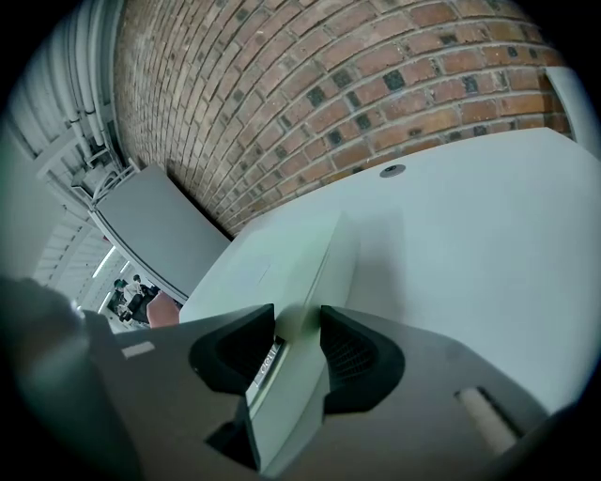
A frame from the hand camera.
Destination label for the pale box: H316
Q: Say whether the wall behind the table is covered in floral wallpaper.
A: No, it's bare brick.
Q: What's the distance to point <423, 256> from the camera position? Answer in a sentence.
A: The depth of point <423, 256> is 4.7 inches.
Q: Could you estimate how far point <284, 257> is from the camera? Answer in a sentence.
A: The depth of point <284, 257> is 5.7 inches.
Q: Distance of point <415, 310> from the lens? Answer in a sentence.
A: By my estimate, point <415, 310> is 3.8 inches from the camera.
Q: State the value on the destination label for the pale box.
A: H316
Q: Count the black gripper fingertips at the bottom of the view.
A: Two
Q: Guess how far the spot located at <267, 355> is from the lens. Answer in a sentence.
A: The distance between the camera and the spot located at <267, 355> comes out to 3.6 inches.
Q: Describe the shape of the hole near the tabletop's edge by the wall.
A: The hole is round, appearing as an oval from this angle.
